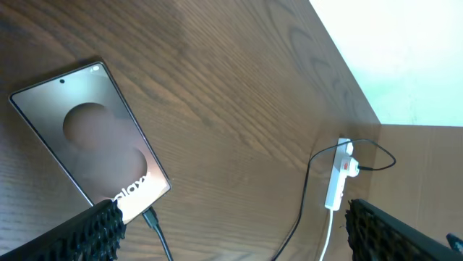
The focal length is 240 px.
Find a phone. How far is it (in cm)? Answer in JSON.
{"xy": [73, 108], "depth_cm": 20.9}
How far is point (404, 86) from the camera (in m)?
0.724
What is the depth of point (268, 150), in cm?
44.3
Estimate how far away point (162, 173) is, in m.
0.278
